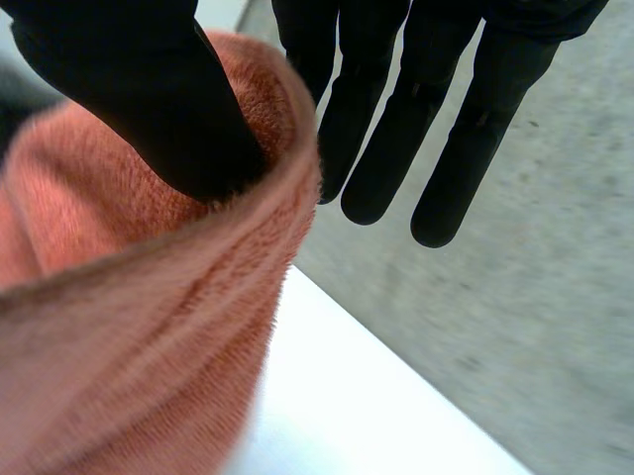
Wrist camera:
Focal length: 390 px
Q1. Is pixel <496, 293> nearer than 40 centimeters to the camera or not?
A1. no

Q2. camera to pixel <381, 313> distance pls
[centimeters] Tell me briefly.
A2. Close to 69.6 centimeters.

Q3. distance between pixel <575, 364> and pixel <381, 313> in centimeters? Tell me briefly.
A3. 29.3 centimeters

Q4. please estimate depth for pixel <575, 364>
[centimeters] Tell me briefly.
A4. About 54.4 centimeters.

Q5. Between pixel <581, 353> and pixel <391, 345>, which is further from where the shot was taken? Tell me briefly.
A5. Probably pixel <391, 345>.

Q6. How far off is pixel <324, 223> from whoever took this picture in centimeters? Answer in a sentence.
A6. I'd estimate 75.8 centimeters.

